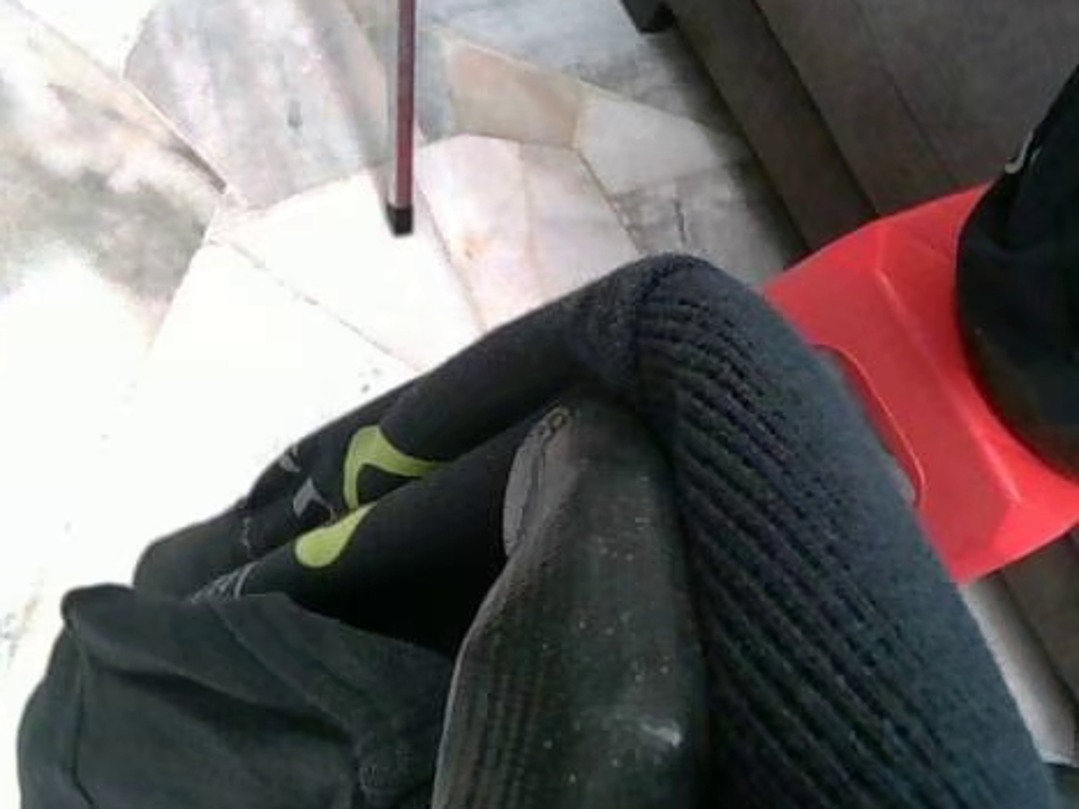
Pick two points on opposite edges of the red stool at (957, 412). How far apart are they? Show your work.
Physical size ~ 27.6 cm
Opposite edges: (869, 225), (1023, 553)
Size in the image = sqrt((1023 - 869)**2 + (553 - 225)**2) = 362 px
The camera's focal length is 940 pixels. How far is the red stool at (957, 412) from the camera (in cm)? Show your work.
Distance from the camera = focal length * physical size / size in the image = 940 * 27.6 / 362 = 71.7 cm
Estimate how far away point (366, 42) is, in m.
1.070
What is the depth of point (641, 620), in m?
0.061
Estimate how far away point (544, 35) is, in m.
1.218
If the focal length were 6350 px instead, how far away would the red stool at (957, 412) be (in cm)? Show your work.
Distance from the camera = focal length * physical size / size in the image = 6350 * 27.6 / 362 = 484.1 cm
